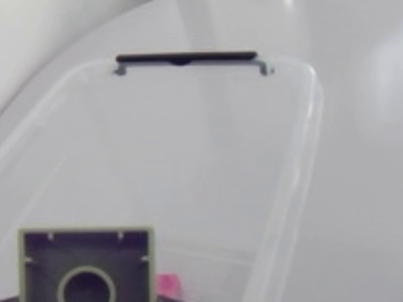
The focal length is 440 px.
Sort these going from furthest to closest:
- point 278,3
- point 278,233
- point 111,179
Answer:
point 278,3
point 111,179
point 278,233

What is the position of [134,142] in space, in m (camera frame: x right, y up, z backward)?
(-0.055, 0.007, -0.359)

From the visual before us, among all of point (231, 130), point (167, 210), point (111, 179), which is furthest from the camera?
point (167, 210)

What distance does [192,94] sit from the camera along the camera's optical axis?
0.315m

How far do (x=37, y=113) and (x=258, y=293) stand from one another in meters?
0.205

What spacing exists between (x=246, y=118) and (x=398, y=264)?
18.6 centimetres

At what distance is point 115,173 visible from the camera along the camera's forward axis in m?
0.370

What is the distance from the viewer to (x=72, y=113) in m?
0.321

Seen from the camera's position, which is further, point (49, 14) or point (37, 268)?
point (49, 14)

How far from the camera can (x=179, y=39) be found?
0.740 meters

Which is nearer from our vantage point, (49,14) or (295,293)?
(295,293)

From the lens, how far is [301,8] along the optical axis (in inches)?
29.76

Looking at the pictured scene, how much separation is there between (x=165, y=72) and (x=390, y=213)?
24.9 cm

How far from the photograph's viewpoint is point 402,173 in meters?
0.426

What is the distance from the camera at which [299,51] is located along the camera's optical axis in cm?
64.4

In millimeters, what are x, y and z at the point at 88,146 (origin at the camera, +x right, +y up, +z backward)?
(-88, 4, -336)

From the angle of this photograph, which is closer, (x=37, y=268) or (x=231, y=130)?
(x=37, y=268)

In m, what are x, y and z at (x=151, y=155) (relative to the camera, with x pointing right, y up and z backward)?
(-0.041, -0.004, -0.366)

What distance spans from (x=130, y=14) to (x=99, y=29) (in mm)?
76

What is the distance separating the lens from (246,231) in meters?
0.402

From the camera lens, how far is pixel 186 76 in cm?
30.8

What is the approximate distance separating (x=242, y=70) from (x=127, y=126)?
0.111 m

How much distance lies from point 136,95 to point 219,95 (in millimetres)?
65
